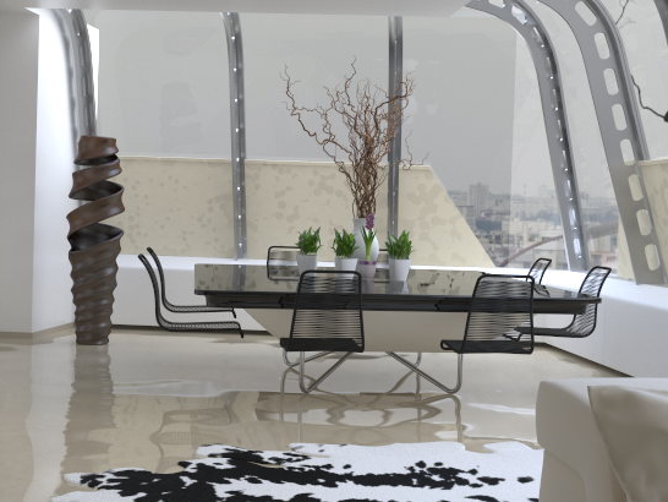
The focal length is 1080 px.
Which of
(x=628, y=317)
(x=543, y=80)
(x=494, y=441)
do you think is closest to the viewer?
(x=494, y=441)

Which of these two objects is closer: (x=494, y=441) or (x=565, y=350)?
(x=494, y=441)

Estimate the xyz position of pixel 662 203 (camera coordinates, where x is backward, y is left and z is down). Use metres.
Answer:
(-8.50, -2.61, -0.37)

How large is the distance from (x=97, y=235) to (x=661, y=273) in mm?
4956

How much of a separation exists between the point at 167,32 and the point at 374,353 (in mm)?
3726

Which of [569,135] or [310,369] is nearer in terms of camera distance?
[310,369]

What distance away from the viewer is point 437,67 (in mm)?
10399

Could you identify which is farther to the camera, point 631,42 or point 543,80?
point 543,80

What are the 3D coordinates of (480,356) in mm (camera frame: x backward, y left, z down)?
(-9547, -1294, 936)

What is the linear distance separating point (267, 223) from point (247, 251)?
37 cm

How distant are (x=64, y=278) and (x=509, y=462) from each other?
251 inches

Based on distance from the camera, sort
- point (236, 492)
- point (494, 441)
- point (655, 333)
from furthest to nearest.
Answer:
point (655, 333)
point (494, 441)
point (236, 492)

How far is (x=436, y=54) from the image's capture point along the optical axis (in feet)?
33.9

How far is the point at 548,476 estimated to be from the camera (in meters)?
2.58

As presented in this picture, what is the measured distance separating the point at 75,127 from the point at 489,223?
4.21 metres

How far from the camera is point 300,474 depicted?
5.06 metres

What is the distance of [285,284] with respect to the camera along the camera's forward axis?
274 inches

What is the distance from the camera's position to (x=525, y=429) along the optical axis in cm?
632

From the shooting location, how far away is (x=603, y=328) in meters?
8.83

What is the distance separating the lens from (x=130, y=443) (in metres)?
5.69

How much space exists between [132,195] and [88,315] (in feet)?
6.25

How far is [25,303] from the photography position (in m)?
9.94

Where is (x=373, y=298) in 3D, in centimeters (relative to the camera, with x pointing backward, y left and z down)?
(-641, -24, 28)
